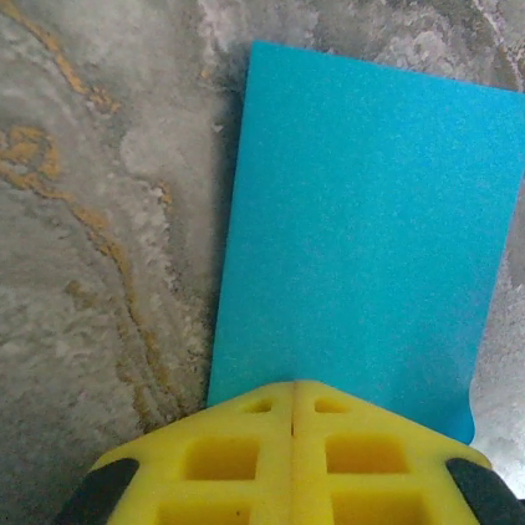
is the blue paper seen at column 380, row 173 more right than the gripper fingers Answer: yes
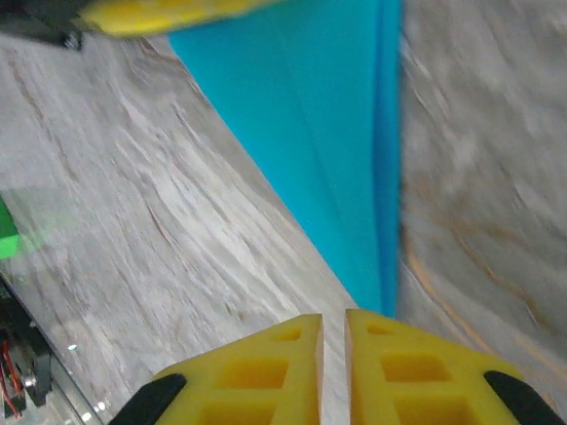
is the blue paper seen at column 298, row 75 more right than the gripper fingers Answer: no
